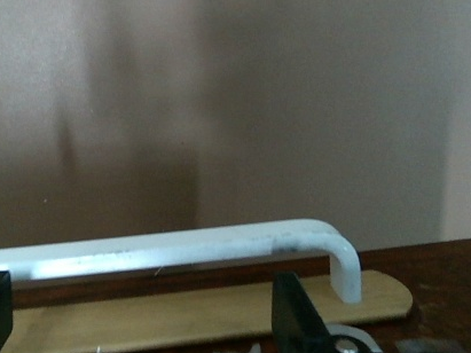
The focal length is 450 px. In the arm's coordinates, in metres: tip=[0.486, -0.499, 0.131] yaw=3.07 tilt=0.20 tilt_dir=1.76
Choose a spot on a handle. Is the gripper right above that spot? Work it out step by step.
Handle: pixel (134, 253)
Going straight down, the gripper lands at: (143, 274)
Offset right in the picture: about -0.004 m
Offset up in the picture: about 0.009 m
Picture right, in the arm's axes = (cos(yaw), sin(yaw)) = (cos(3.07), sin(3.07)) = (-0.997, 0.072)
Picture up, in the arm's axes = (-sin(yaw), cos(yaw)) = (-0.072, -0.997)
Move = offset right * picture right + offset up * picture up = -0.004 * (-0.997, 0.072) + 0.009 * (-0.072, -0.997) = (0.003, -0.009) m
New position = tip + move = (0.486, -0.499) + (0.003, -0.009) = (0.489, -0.508) m
Length of the move = sqrt(0.003^2 + (-0.009)^2) = 0.009 m
Lined up (within 0.02 m)? 0.009 < 0.02, so yes
